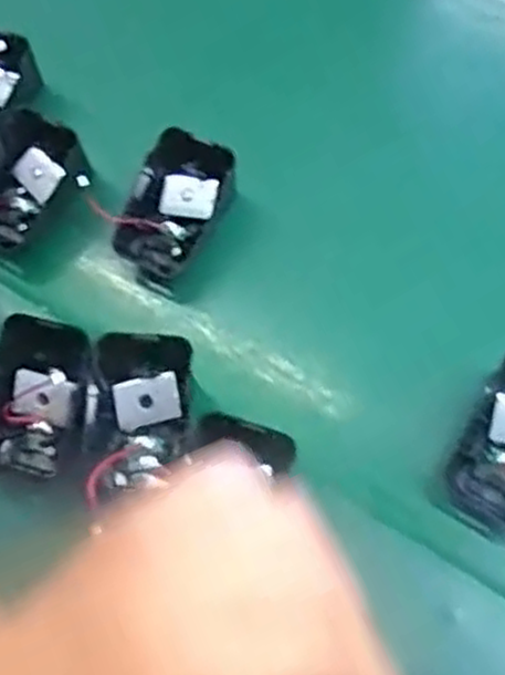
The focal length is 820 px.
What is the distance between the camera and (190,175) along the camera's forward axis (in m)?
0.409

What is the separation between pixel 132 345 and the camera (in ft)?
1.176

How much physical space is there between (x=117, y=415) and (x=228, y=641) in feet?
0.547

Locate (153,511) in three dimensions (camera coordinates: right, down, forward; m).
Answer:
(-0.029, 0.051, 0.255)

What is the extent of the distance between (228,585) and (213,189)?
0.757ft

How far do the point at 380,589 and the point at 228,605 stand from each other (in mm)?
145

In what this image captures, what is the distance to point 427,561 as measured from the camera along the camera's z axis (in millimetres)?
351

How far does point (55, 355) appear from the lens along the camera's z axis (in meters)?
0.364

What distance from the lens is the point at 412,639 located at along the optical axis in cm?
34.2

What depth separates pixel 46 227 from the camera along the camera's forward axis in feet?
1.392

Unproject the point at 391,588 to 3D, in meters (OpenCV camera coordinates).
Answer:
(0.059, 0.103, 0.350)

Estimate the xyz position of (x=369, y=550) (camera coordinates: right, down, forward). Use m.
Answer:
(0.050, 0.089, 0.356)

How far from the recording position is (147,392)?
36.8cm

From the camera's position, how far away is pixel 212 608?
22.4cm

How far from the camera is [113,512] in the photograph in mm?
263
